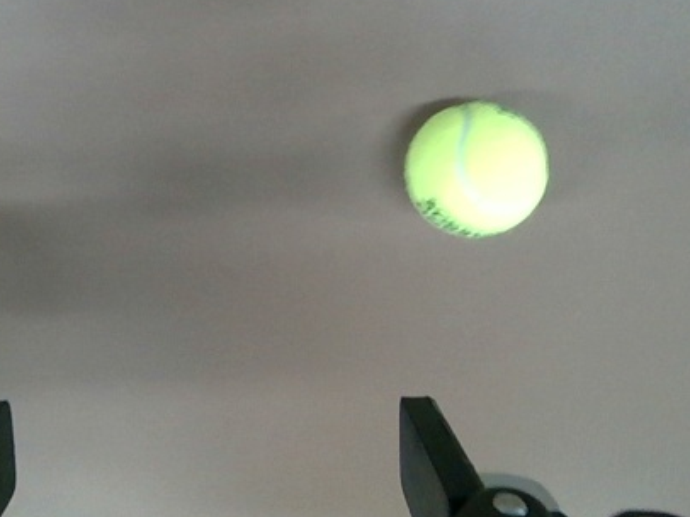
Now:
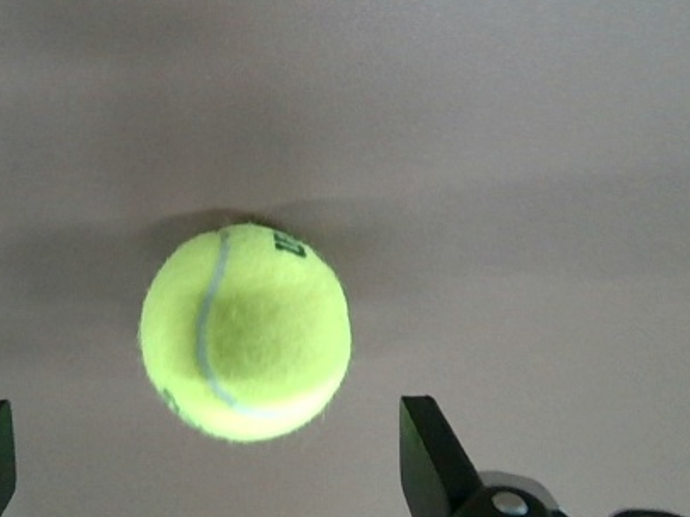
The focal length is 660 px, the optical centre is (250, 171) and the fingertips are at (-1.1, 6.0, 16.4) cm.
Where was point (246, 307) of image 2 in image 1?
[486, 145]
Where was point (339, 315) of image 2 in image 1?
[542, 155]
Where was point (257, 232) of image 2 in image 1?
[485, 104]
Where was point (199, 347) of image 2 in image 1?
[456, 169]
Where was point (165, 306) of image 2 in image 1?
[429, 148]
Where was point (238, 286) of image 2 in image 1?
[479, 133]
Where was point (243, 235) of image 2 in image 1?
[477, 106]
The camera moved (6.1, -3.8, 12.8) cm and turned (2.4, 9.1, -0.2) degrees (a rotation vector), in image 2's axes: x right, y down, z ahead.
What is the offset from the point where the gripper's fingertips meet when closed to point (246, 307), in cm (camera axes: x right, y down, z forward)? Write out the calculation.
Match in image 1: (486, 145)
Lens distortion: small
Corrected for the turn = (486, 145) rotated by (-2.4, -9.1, 0.2) degrees = (373, 174)
Shift in y = 174 - 307 = -133 px
Pixels from centre = 174 - 171 = 3 px
Depth = (focal length × move down - pixels from centre × move ahead) / shift = (660 × (-3.8) - 3 × 12.8) / (-133) = (-2508 - 38.4) / (-133) = -2546.4 / (-133) = 19.1 cm
Right of the camera = (x - centre x) × depth / focal length = (246 - 250) × 19.1 / 660 = -0.1 cm
Down from the camera = (y - centre y) × depth / focal length = (307 - 171) × 19.1 / 660 = 3.9 cm
Offset = (right, down, depth) - fingertips = (-0.1, 3.9, 19.1) - (-1.1, 6.0, 16.4) = (1.0, -2.1, 2.7) cm
Between the fingers? no
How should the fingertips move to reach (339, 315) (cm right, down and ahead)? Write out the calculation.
Match in image 1: (542, 155)
Lens distortion: small
Corrected for the turn = (542, 155) rotated by (-2.4, -9.1, 0.2) degrees = (424, 184)
Shift in y = 184 - 315 = -131 px
Pixels from centre = 184 - 171 = 13 px
Depth = (focal length × move down - pixels from centre × move ahead) / shift = (660 × (-3.8) - 13 × 12.8) / (-131) = (-2508 - 166.4) / (-131) = -2674.4 / (-131) = 20.4 cm
Right of the camera = (x - centre x) × depth / focal length = (339 - 250) × 20.4 / 660 = 2.8 cm
Down from the camera = (y - centre y) × depth / focal length = (315 - 171) × 20.4 / 660 = 4.5 cm
Offset = (right, down, depth) - fingertips = (2.8, 4.5, 20.4) - (-1.1, 6.0, 16.4) = (3.9, -1.5, 4.0) cm
Between the fingers? no
